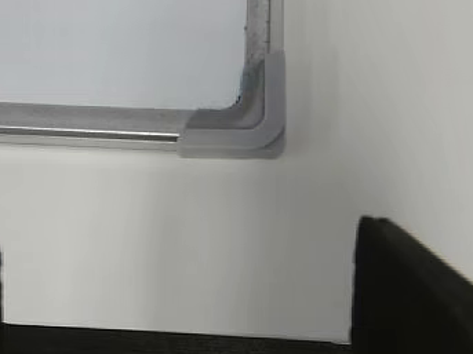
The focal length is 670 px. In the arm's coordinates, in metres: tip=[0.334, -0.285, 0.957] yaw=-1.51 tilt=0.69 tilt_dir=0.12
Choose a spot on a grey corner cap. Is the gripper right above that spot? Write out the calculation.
Grey corner cap: pixel (248, 128)
Where the gripper would land: (185, 292)
Gap right in the picture ≈ 0.027 m
Gap up in the picture ≈ 0.065 m
Picture right, in the arm's axes = (cos(yaw), sin(yaw)) = (cos(-1.51), sin(-1.51)) = (0.061, -0.998)
Picture up, in the arm's axes = (-sin(yaw), cos(yaw)) = (0.998, 0.061)
Move = gap right × picture right + gap up × picture up = 0.027 × (0.061, -0.998) + 0.065 × (0.998, 0.061) = (0.067, -0.023) m
New position = tip + move = (0.334, -0.285) + (0.067, -0.023) = (0.401, -0.308) m
Distance to move = √(0.067² + (-0.023)²) = 0.071 m
Lined up (within 0.02 m)? 0.071 ≥ 0.02, so no
